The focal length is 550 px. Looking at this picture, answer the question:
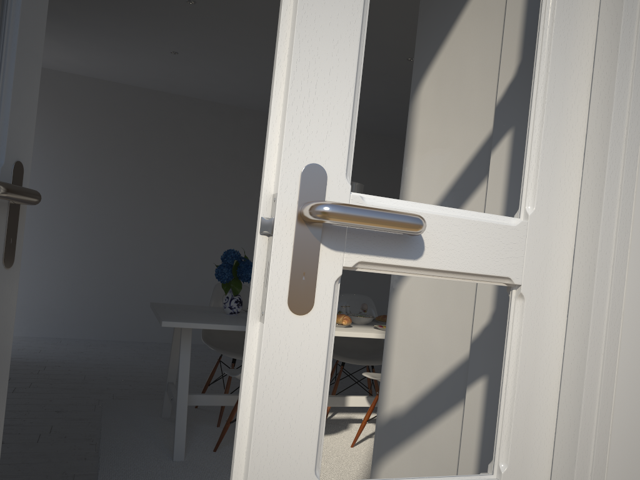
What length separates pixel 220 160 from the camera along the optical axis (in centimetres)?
590

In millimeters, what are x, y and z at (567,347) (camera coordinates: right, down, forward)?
(430, 148, 961)

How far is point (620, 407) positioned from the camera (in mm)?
948

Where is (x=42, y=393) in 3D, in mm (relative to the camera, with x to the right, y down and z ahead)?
(-1740, 827, 3477)

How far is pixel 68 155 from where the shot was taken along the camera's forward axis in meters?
5.39

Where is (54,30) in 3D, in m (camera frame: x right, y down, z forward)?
(-2.07, -1.79, 4.31)

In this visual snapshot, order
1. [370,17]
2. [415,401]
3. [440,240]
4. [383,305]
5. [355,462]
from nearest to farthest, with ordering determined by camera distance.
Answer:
[440,240], [415,401], [355,462], [370,17], [383,305]

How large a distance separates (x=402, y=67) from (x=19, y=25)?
11.8 feet

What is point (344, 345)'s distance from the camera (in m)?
3.85

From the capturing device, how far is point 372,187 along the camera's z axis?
258 inches

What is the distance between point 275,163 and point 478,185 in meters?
0.79

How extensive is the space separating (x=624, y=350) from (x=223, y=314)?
2328 millimetres

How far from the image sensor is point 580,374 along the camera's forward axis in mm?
931

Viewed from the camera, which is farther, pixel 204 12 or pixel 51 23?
pixel 51 23

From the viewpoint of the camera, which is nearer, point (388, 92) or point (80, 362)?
point (80, 362)

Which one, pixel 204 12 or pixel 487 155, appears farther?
pixel 204 12

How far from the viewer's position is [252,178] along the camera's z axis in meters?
6.03

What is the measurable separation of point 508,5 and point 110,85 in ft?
16.4

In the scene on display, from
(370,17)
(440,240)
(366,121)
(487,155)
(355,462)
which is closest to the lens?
(440,240)

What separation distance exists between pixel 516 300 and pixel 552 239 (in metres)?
0.12

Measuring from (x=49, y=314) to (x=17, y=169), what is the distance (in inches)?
188

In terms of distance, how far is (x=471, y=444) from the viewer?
4.22 ft

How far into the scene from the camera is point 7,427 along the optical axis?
110 inches
